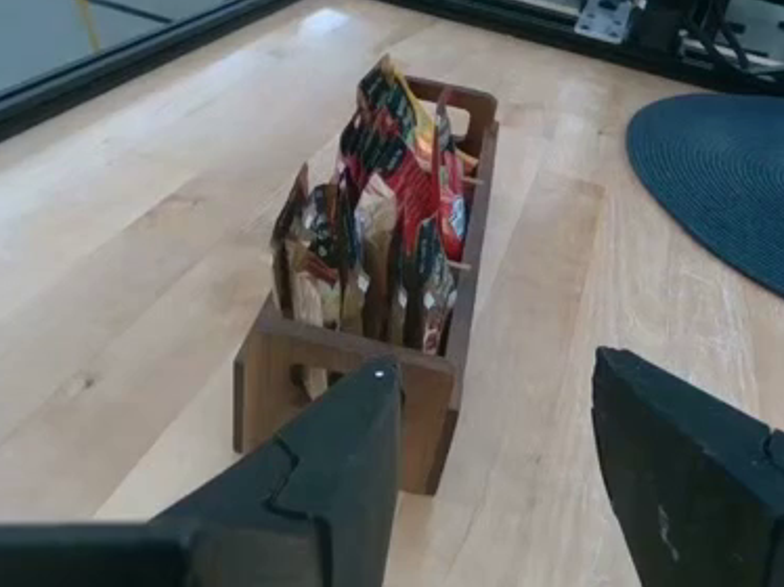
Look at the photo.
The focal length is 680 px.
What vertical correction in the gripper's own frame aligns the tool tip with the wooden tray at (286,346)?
Go 0.052 m down.
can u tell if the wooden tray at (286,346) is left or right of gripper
It's left for the wooden tray at (286,346).
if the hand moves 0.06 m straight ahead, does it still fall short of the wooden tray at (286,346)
Yes
